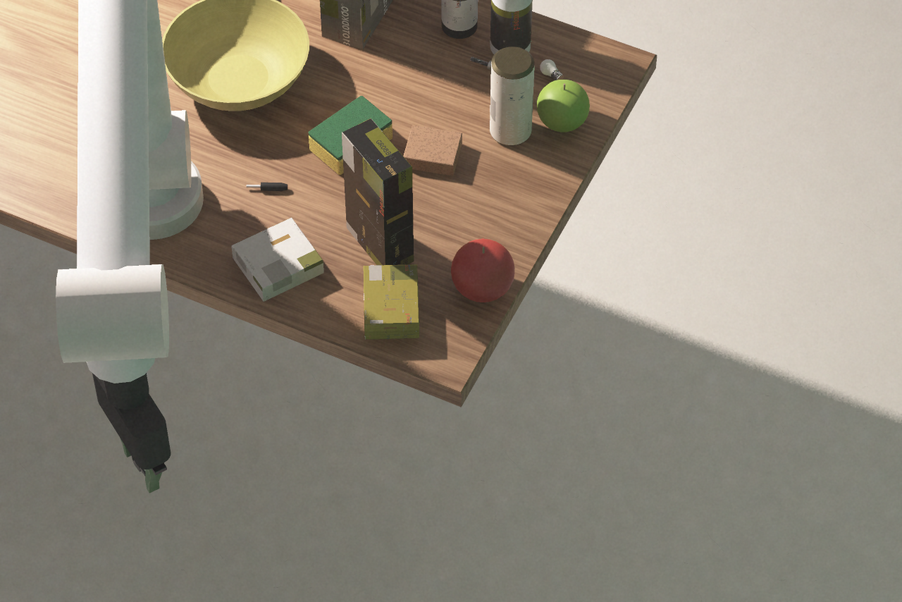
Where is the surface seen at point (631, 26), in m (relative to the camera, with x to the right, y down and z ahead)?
(0.315, -0.480, 4.252)

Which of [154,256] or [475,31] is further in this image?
[475,31]

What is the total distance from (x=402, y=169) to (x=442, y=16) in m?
0.422

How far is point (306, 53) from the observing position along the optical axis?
3.083 metres

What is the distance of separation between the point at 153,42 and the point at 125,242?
1.383 feet

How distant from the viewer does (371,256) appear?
2.961m

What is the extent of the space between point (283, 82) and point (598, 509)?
91.9 centimetres

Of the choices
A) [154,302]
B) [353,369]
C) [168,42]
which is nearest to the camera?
[154,302]

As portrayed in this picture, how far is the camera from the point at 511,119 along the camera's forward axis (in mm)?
3028

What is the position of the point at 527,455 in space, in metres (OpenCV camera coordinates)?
(0.117, 0.237, 3.722)

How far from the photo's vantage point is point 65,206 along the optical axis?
9.886ft

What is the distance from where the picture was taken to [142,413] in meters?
2.527

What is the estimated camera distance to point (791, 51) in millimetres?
4219

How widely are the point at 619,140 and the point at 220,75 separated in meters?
1.121

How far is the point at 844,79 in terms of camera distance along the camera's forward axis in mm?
4180

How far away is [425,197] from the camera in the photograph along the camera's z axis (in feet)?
9.919
